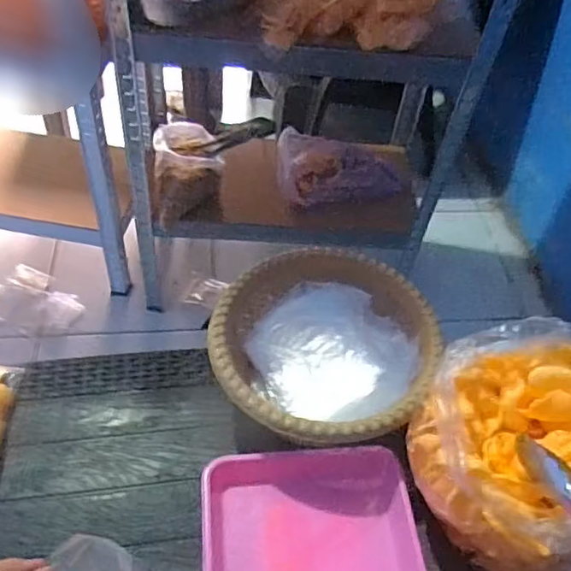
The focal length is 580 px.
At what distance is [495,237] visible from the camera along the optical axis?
1786 millimetres

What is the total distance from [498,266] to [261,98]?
1008 millimetres

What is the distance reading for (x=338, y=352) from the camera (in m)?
0.78

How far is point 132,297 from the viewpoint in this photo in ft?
4.77

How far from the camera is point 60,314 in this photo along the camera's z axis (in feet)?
4.61

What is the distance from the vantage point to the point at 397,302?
764mm

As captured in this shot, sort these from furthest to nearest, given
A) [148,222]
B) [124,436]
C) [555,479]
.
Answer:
[148,222], [124,436], [555,479]

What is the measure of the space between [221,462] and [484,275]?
1.33m

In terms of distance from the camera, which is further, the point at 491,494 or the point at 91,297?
the point at 91,297

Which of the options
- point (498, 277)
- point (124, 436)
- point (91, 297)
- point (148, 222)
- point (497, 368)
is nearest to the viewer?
point (497, 368)

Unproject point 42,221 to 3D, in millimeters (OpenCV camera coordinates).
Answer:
(-810, -212, 1926)

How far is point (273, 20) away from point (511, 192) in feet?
3.85

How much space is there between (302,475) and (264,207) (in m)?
0.73

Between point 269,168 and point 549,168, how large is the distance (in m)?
0.88

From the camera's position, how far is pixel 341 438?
613mm

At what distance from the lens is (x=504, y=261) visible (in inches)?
69.02

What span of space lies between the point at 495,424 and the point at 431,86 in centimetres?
95.9

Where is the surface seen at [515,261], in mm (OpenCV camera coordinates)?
(694, -71, 1742)

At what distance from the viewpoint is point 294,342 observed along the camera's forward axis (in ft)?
2.59

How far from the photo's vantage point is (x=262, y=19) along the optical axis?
90.0 cm

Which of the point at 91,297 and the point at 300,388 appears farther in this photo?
the point at 91,297

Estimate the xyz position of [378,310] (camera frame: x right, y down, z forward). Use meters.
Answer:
(0.125, 0.034, 0.782)

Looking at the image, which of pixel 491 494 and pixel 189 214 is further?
pixel 189 214
